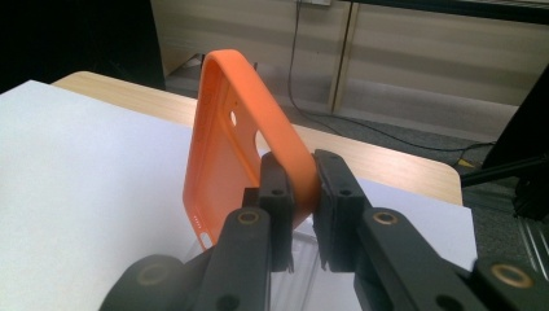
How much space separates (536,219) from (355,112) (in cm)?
95.0

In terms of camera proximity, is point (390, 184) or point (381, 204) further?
point (390, 184)

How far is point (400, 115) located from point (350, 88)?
1.093 feet

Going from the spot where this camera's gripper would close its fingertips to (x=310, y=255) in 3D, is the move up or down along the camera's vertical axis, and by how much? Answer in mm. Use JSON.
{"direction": "down", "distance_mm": 99}

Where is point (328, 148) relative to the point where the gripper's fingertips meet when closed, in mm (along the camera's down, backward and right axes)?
(-17, -343, 78)

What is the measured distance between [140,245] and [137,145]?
172mm

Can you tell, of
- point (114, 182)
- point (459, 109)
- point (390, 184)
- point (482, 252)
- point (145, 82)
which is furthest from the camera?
point (459, 109)

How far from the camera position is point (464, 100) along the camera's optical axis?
1.640m

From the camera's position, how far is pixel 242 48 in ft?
5.059

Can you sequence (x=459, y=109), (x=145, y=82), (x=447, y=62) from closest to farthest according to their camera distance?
(x=447, y=62), (x=145, y=82), (x=459, y=109)

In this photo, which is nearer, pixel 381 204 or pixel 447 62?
pixel 381 204

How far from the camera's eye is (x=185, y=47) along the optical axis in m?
1.668

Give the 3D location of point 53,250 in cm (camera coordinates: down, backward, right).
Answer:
(10.2, -29.9, -23.6)

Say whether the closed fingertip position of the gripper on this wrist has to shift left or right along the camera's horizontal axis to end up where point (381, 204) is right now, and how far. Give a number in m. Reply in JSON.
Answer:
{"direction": "right", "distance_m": 0.124}

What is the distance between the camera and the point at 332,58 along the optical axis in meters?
1.432

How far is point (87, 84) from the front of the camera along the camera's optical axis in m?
0.594

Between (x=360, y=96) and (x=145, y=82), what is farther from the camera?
(x=360, y=96)

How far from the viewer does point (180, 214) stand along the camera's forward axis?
0.334 m

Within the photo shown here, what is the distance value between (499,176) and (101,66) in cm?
189.9

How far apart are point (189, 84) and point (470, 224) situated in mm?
1886

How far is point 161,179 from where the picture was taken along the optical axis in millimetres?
374

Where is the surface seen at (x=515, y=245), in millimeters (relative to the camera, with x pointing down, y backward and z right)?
(355, -1094, 947)

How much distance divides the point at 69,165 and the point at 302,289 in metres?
0.355

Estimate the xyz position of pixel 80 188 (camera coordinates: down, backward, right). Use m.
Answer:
(0.043, -0.361, -0.249)

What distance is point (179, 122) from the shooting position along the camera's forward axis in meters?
0.505

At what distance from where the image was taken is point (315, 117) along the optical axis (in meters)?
1.677

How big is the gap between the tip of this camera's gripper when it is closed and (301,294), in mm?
200
